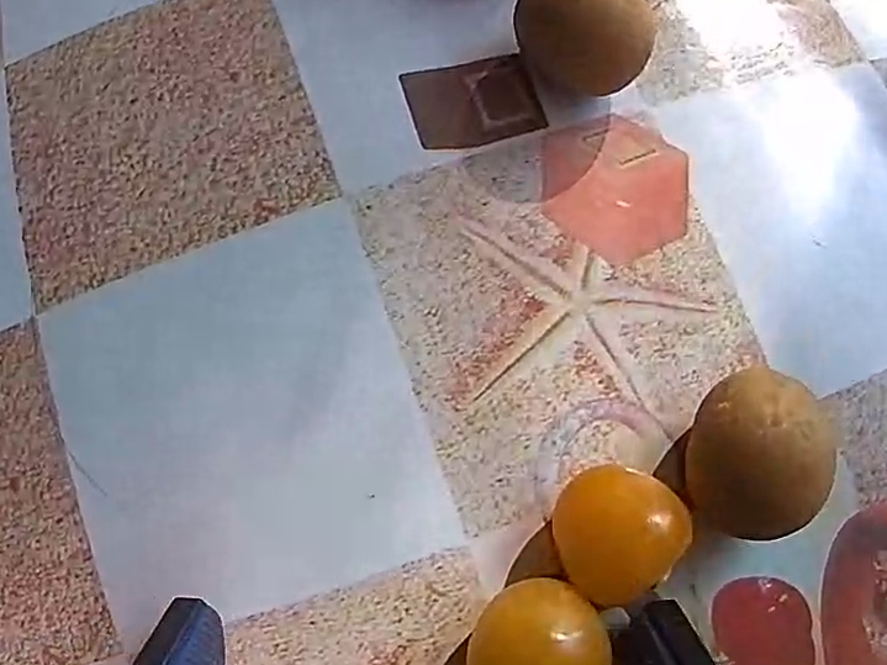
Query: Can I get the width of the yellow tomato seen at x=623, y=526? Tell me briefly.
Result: Maybe 2.1 cm.
